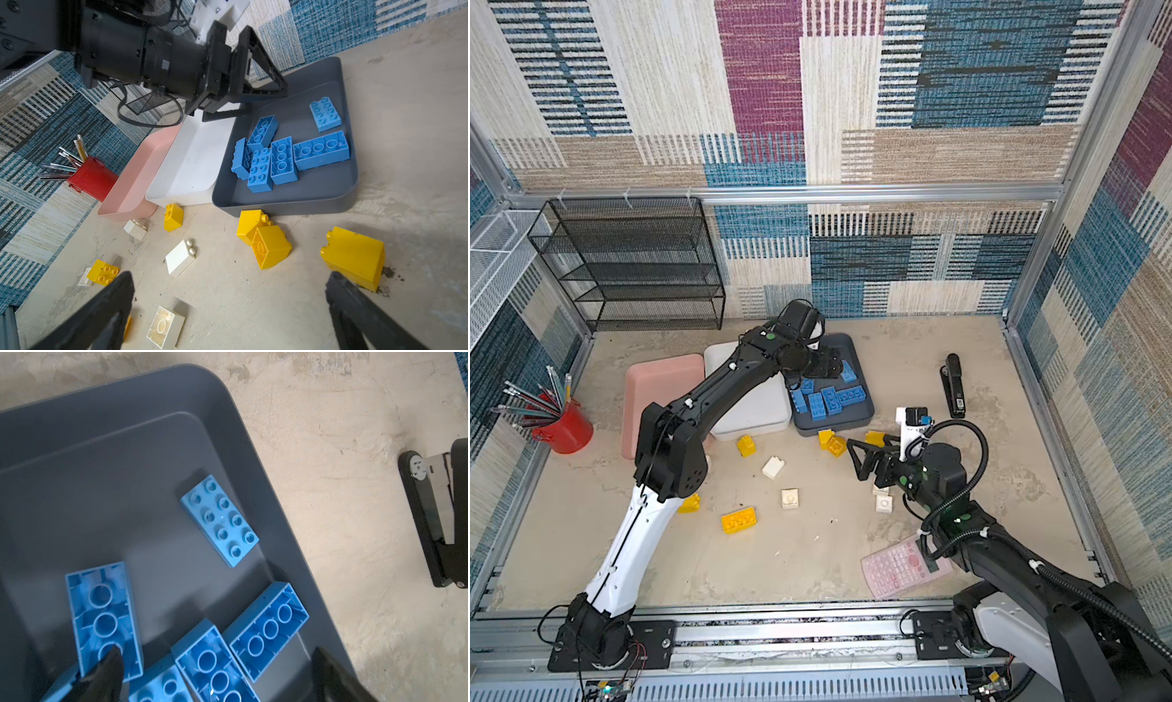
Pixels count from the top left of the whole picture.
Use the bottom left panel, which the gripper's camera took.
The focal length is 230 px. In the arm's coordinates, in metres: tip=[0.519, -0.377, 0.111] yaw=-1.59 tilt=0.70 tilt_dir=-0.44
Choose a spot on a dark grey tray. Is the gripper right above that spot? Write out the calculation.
Dark grey tray: at (78, 467)
Going straight down, the gripper lands at: (177, 616)
Offset right in the image ≈ -0.072 m
Offset up in the image ≈ 0.099 m
Image right, in the arm's axes = (cos(yaw), sin(yaw)) = (cos(-1.59), sin(-1.59)) = (-0.019, -1.000)
Image up, in the arm's axes = (-sin(yaw), cos(yaw)) = (1.000, -0.019)
Move = offset right * image right + offset up * image up = -0.072 * (-0.019, -1.000) + 0.099 * (1.000, -0.019) = (0.100, 0.070) m
Target = tip + move = (0.519, -0.377) + (0.100, 0.070) = (0.619, -0.307) m
Distance to move = sqrt(0.100^2 + 0.070^2) = 0.122 m
Lined up (within 0.02 m)? 0.122 >= 0.02, so no
